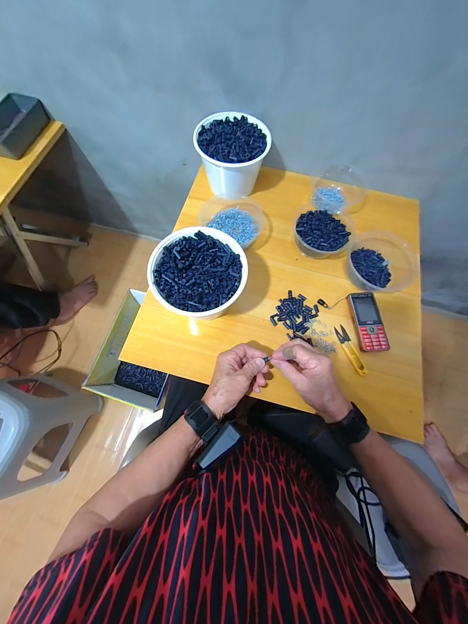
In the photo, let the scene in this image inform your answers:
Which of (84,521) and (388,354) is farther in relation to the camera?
(388,354)

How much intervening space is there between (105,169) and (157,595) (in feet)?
3.408

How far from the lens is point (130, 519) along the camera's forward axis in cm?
27.0

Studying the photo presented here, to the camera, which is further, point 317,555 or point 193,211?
point 193,211

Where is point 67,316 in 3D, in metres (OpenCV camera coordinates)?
(-0.744, 0.021, 0.962)

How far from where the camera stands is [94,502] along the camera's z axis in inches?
10.78

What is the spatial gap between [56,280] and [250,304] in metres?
1.083

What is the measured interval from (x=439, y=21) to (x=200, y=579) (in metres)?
0.766

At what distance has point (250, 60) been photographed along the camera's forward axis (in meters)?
0.427

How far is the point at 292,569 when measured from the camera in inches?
8.42

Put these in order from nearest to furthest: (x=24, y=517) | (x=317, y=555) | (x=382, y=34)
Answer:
(x=317, y=555), (x=382, y=34), (x=24, y=517)

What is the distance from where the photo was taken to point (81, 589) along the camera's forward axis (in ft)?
0.596

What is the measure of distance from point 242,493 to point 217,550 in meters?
0.086

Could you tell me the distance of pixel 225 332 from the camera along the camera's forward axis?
45.8 centimetres

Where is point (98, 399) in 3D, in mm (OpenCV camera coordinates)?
(-532, 347, 848)

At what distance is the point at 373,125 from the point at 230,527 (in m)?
0.749

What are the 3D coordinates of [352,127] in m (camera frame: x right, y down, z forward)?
(0.266, -0.414, 0.483)

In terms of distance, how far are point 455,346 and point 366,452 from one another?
1091 millimetres

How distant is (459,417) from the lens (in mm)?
891

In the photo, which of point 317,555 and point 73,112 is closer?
point 317,555

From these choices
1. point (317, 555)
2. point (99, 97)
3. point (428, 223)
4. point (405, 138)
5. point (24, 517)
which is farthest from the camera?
point (428, 223)

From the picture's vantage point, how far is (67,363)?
3.029 feet

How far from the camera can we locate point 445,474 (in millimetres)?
782
